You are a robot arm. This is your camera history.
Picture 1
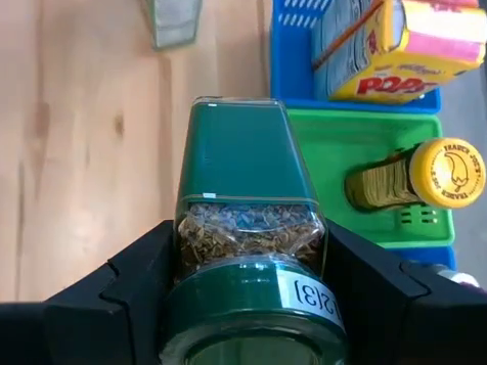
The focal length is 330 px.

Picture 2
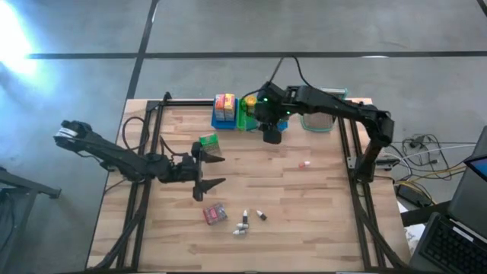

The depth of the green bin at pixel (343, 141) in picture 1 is three hundred thirty-three millimetres.
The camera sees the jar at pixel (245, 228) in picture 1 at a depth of eighty-three millimetres.
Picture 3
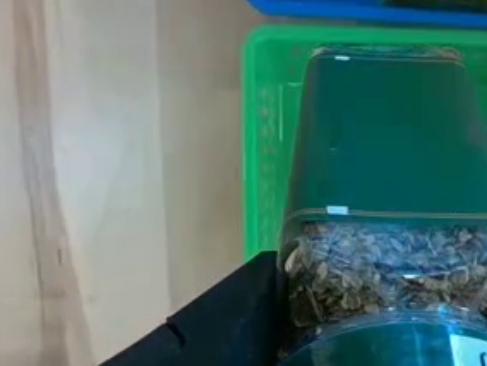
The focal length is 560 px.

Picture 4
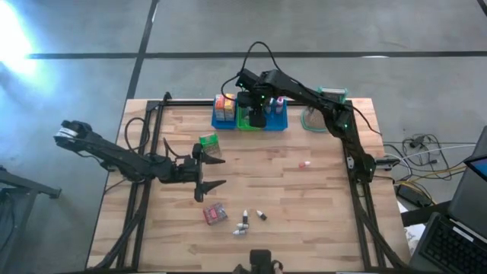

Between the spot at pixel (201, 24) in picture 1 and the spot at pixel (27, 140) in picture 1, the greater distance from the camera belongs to the spot at pixel (201, 24) in picture 1.
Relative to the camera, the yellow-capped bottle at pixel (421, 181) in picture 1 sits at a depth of two hundred thirty millimetres.
